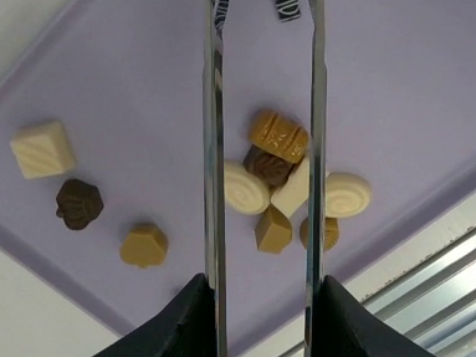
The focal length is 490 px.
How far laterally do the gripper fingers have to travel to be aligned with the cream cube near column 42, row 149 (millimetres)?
About 120 millimetres to the left, I think.
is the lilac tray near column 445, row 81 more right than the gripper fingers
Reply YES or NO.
YES
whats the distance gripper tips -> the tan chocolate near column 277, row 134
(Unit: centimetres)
About 12.8 centimetres.
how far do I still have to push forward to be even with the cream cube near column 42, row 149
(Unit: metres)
Looks like 0.118 metres.
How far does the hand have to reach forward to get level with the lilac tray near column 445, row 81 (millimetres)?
About 149 millimetres.
